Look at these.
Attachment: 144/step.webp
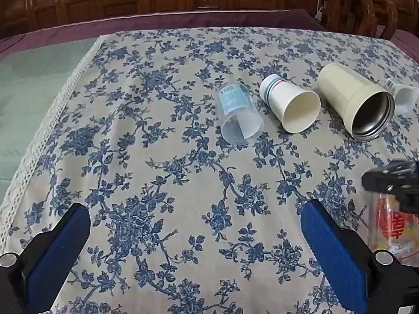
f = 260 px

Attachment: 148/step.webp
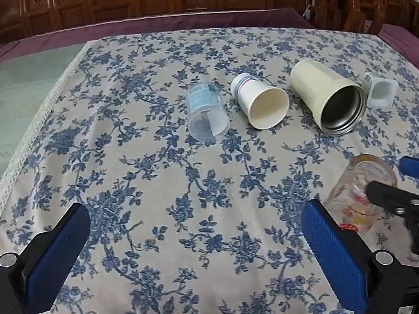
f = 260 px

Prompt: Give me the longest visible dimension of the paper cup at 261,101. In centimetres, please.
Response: about 9.9 centimetres

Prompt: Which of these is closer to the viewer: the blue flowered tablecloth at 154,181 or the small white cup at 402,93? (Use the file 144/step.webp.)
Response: the blue flowered tablecloth

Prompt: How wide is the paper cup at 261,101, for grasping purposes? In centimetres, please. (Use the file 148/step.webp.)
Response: about 6.1 centimetres

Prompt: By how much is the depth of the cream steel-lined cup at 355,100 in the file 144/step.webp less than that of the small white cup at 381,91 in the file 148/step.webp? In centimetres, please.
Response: 8.4 centimetres

